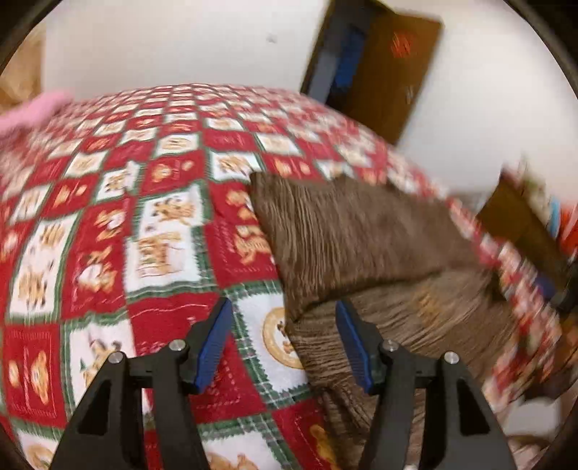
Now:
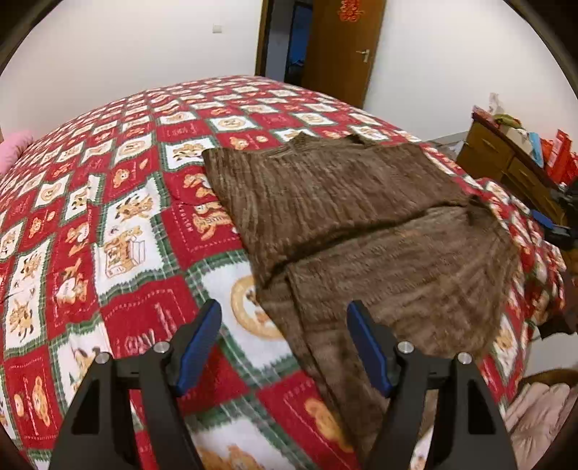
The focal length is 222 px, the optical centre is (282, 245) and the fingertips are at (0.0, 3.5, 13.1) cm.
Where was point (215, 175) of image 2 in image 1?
[260, 200]
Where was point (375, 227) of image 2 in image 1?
[396, 282]
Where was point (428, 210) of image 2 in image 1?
[443, 271]
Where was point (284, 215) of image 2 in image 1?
[320, 256]
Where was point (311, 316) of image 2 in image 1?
[331, 354]
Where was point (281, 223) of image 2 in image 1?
[317, 264]
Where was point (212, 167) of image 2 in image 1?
[258, 191]
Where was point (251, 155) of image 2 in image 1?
[296, 187]
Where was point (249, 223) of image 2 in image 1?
[289, 258]
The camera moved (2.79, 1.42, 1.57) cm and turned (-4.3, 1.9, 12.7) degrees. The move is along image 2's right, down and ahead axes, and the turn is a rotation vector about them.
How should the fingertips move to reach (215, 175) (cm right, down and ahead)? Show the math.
In image 1: (260, 200)
Lens distortion: too large to triangulate
Depth by eye ≈ 23.4 cm
Right of the camera ≈ -7.5 cm
Down from the camera ≈ -8.0 cm
From the fingertips = (right, down, depth) − fingertips = (-7.5, -8.0, 23.4) − (0.0, 3.5, 13.1) = (-7.5, -11.5, 10.3) cm
Between the fingers? no
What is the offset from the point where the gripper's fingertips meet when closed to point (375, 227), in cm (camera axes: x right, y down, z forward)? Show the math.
In image 1: (396, 282)
Lens distortion: too large to triangulate
Depth by eye ≈ 21.2 cm
Right of the camera ≈ 9.6 cm
Down from the camera ≈ -1.9 cm
From the fingertips = (right, down, depth) − fingertips = (9.6, -1.9, 21.2) − (0.0, 3.5, 13.1) = (9.6, -5.4, 8.1) cm
Between the fingers? no
